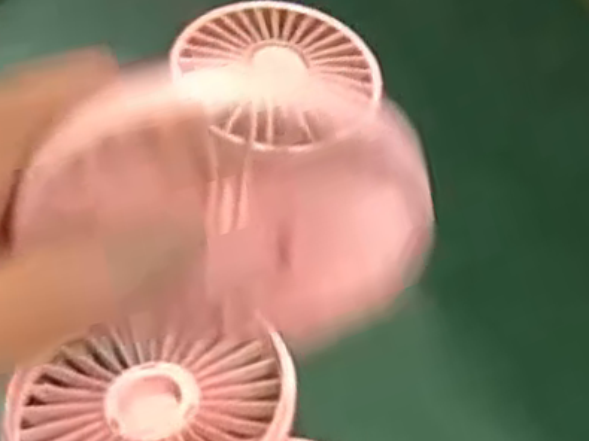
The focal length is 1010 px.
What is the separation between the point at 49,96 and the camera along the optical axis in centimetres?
20.2

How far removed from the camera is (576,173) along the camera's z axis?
40.5 cm

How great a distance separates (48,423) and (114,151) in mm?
152

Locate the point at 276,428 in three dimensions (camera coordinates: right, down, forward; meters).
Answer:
(-0.005, 0.061, 0.309)

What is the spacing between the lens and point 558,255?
1.237ft

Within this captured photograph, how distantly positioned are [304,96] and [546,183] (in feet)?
0.747

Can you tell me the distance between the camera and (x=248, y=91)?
189 mm

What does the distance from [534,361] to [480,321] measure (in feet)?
0.073

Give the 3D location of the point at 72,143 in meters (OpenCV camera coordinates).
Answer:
(-0.043, -0.015, 0.196)

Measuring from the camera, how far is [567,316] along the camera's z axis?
0.364 metres

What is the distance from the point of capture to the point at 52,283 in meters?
0.200

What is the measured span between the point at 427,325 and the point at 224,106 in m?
0.175

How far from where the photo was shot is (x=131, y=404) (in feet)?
1.074

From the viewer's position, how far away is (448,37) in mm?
452

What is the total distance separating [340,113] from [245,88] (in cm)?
1.9

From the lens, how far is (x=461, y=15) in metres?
0.463

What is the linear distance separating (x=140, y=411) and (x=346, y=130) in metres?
0.162

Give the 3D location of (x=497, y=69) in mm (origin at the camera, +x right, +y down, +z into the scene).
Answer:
(88, -65, 432)
